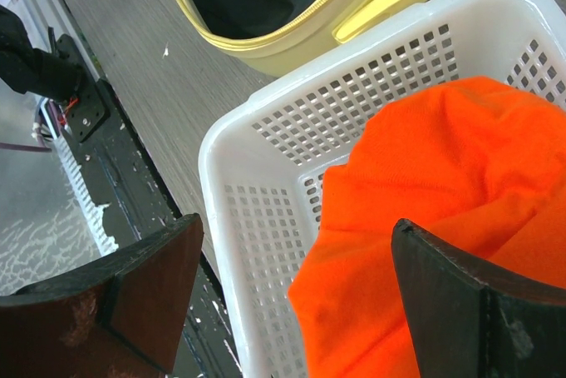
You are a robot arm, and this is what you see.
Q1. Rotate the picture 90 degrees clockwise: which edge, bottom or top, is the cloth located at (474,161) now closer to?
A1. bottom

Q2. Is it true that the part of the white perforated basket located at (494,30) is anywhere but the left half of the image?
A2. yes

